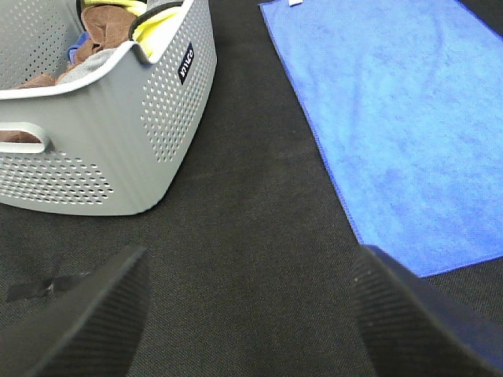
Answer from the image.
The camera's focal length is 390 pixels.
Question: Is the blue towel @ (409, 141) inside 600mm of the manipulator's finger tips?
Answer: yes

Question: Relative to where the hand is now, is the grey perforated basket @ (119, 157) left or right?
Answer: For the grey perforated basket @ (119, 157), it's left.

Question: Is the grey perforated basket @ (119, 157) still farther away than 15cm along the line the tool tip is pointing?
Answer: yes

